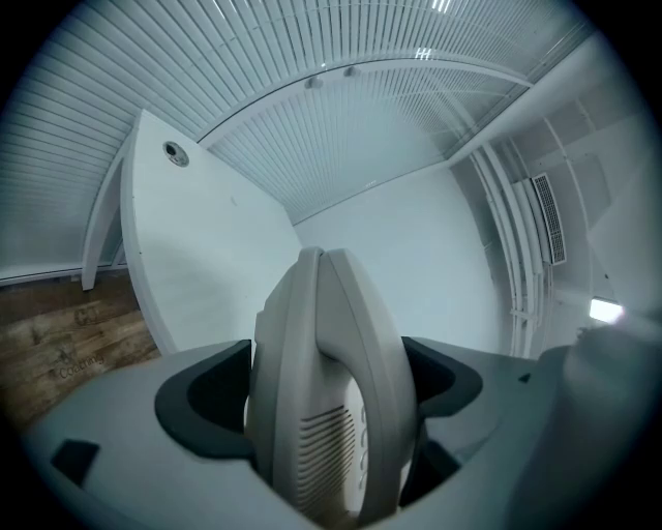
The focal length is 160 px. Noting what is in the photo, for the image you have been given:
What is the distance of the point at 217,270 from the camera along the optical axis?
23.7 centimetres

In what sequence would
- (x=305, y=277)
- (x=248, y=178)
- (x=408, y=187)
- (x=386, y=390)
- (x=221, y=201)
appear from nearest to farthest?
(x=386, y=390) → (x=305, y=277) → (x=221, y=201) → (x=248, y=178) → (x=408, y=187)

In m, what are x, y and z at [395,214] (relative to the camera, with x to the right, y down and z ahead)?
(0.629, -0.489, 1.419)

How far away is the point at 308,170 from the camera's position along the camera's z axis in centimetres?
70.6

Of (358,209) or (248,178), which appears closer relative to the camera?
(248,178)

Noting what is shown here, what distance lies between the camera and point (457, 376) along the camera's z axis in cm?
3.9

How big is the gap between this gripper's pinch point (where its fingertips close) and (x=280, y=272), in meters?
0.413

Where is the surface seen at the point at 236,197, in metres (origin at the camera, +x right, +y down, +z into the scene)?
(-0.277, -0.199, 0.397)

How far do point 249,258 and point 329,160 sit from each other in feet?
2.116

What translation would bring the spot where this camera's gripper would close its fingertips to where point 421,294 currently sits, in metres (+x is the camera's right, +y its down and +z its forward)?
(0.939, 0.257, 1.379)

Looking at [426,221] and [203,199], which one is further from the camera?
[426,221]

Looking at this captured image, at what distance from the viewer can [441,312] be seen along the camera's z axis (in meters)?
1.517

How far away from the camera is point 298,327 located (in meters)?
0.069

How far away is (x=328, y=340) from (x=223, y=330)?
0.212 m

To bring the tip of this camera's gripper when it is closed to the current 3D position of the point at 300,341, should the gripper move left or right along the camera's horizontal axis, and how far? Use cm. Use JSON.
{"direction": "left", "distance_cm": 2.2}

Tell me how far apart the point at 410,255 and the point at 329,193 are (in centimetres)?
97.4

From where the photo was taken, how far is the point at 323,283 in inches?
3.28

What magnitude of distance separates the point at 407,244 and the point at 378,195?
0.562 m

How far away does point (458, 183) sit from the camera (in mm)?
1424

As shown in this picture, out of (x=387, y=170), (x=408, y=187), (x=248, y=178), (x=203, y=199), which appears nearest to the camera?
(x=203, y=199)

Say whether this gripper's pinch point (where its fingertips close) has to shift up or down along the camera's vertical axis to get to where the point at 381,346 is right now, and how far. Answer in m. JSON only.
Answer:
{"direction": "up", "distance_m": 0.020}

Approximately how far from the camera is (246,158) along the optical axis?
439 millimetres

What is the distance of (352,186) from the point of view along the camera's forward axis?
3.964ft

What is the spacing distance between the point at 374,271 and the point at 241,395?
1.472 metres

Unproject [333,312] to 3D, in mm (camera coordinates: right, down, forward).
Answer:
(1, 23, 73)

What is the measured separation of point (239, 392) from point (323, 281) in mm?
76

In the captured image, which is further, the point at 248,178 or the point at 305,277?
the point at 248,178
